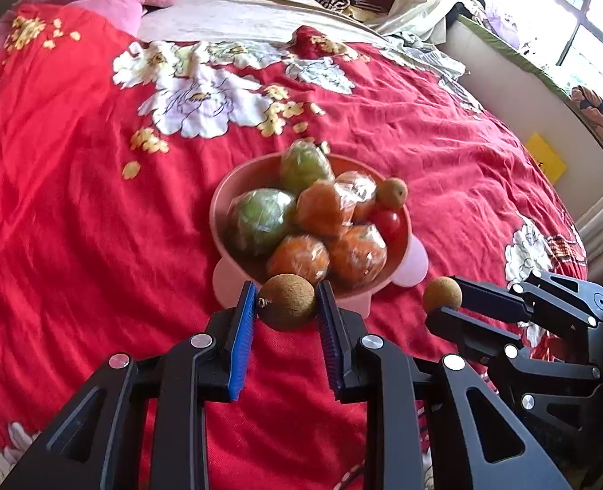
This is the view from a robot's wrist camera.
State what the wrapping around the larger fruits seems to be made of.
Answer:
It seems to be made of clear plastic film.
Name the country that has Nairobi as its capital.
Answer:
Nairobi is the capital of Kenya.
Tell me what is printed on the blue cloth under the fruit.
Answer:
The cloth under the fruit is red rather than blue, and it is printed with pale flowers and small gold ones.
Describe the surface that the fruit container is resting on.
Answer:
It is resting on a red cloth with a floral pattern, which looks like bedding.
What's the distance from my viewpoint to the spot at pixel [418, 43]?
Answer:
126.3 centimeters.
